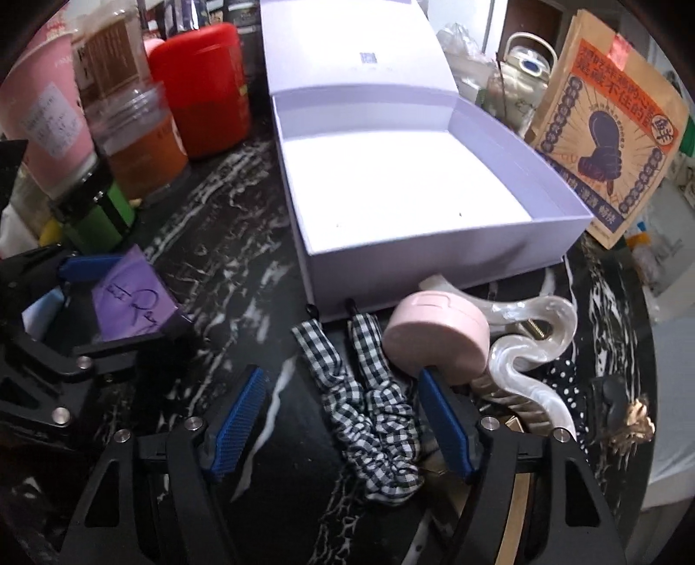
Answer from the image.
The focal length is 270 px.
### Tell me how far into the scene pixel (559, 210) sits, measured from the camera.
[A] 0.168 meters
[B] 0.105 meters
[A] 0.168 meters

### i need the depth for pixel (532, 149)
[A] 0.086 meters
[B] 0.175 meters
[C] 0.042 meters
[D] 0.360 meters
[B] 0.175 meters

### Depth-wise, how much farther is pixel (311, 388) than pixel (383, 484)?
[A] 0.045 meters
[B] 0.023 meters
[A] 0.045 meters

### Is the camera closer to pixel (464, 144) than to pixel (377, 430)?
[A] No
[B] Yes
[A] No

### How distant is pixel (311, 388) from pixel (532, 149)?
[A] 0.272 meters
[B] 0.143 meters
[A] 0.272 meters

### Compute the depth of pixel (112, 287) in camera coordinates.
[A] 0.125 meters
[B] 0.077 meters
[A] 0.125 meters

